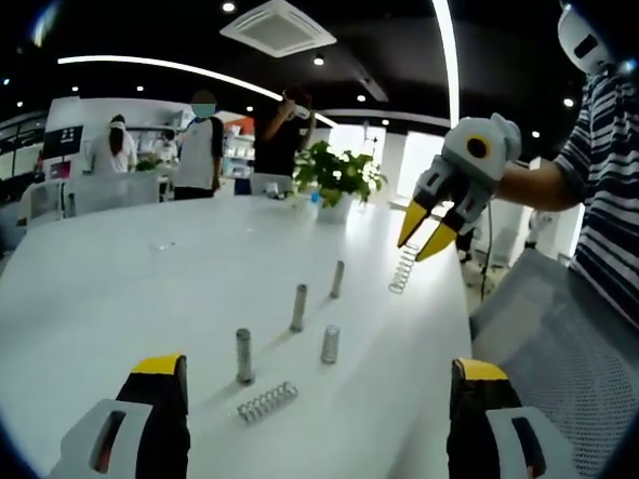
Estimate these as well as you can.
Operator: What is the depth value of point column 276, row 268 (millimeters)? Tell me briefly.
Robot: The depth of point column 276, row 268 is 419mm.
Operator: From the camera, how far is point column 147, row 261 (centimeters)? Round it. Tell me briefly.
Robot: The camera sees point column 147, row 261 at a depth of 35cm.
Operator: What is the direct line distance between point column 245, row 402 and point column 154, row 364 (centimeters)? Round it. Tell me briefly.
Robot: Point column 245, row 402 and point column 154, row 364 are 11cm apart.
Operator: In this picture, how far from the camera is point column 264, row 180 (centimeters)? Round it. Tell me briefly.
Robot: In camera coordinates, point column 264, row 180 has a depth of 141cm.
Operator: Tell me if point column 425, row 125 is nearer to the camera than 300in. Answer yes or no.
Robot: yes
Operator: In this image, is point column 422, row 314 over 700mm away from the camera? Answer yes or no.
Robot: no
